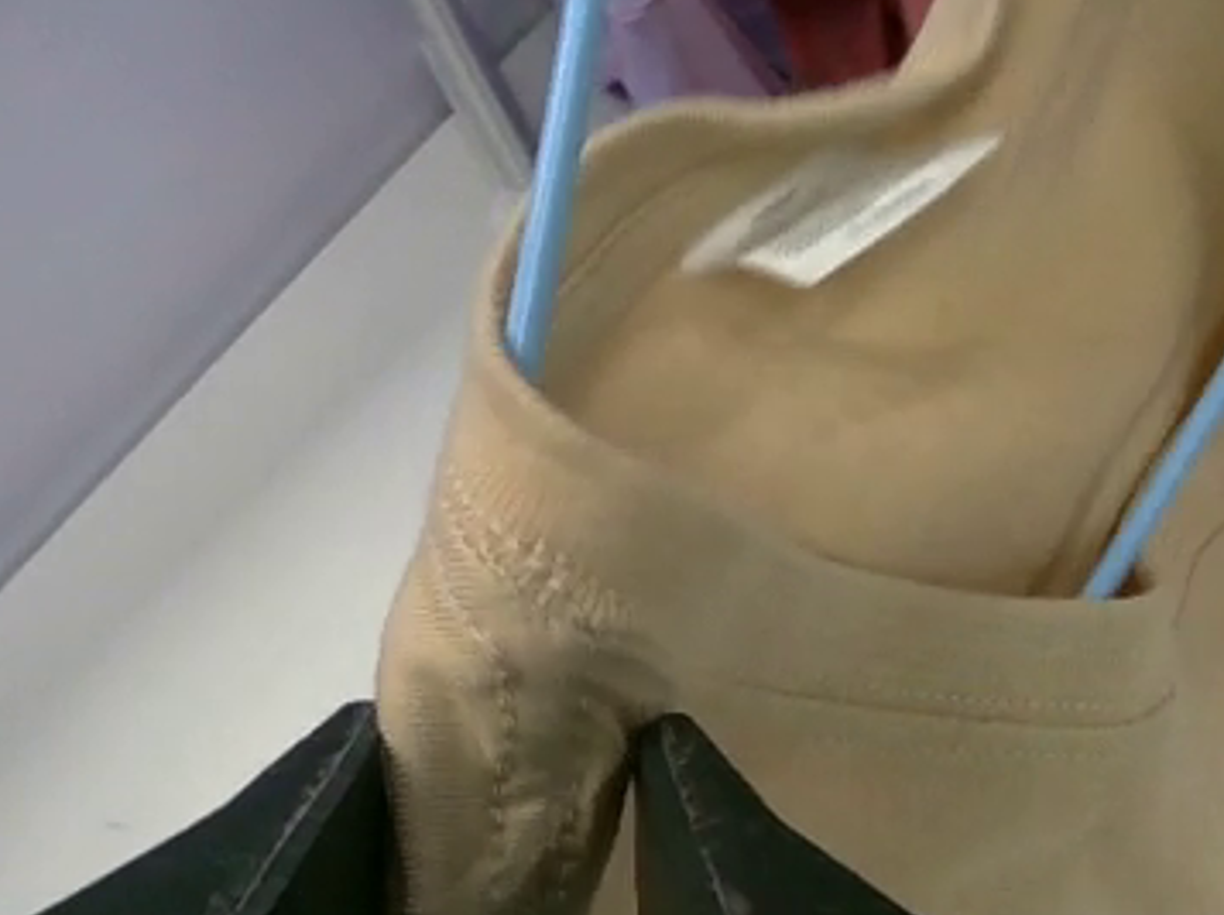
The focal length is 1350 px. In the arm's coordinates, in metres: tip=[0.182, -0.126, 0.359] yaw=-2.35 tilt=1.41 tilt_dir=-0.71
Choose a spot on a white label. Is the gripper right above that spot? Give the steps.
White label: at (848, 207)
Where the gripper would land: (509, 736)
Gap right in the image ≈ 0.044 m
Gap up in the image ≈ 0.061 m
Image right, in the arm's axes = (cos(yaw), sin(yaw)) = (cos(-2.35), sin(-2.35)) = (-0.703, -0.711)
Image up, in the arm's axes = (-sin(yaw), cos(yaw)) = (0.711, -0.703)
Move = gap right · image right + gap up · image up = 0.044 · (-0.703, -0.711) + 0.061 · (0.711, -0.703) = (0.012, -0.074) m
Goal = tip + move = (0.182, -0.126) + (0.012, -0.074) = (0.194, -0.200) m
Length of the move = √(0.012² + (-0.074)²) = 0.075 m
Lined up (within 0.02 m)? 0.075 ≥ 0.02, so no
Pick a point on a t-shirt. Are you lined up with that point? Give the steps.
T-shirt: at (917, 426)
Where the gripper would land: (509, 736)
Gap right in the image ≈ 0.046 m
Gap up in the image ≈ 0.041 m
Image right, in the arm's axes = (cos(yaw), sin(yaw)) = (cos(-2.35), sin(-2.35)) = (-0.703, -0.711)
Image up, in the arm's axes = (-sin(yaw), cos(yaw)) = (0.711, -0.703)
Move = gap right · image right + gap up · image up = 0.046 · (-0.703, -0.711) + 0.041 · (0.711, -0.703) = (-0.003, -0.062) m
Goal = tip + move = (0.182, -0.126) + (-0.003, -0.062) = (0.179, -0.188) m
Length of the move = √((-0.003)² + (-0.062)²) = 0.062 m
Lined up (within 0.02 m)? 0.062 ≥ 0.02, so no
